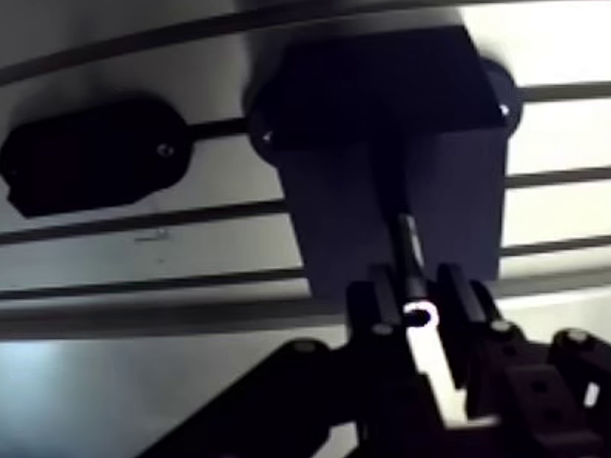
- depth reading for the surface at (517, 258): 32 cm
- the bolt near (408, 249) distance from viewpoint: 19 cm
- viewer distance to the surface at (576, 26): 22 cm
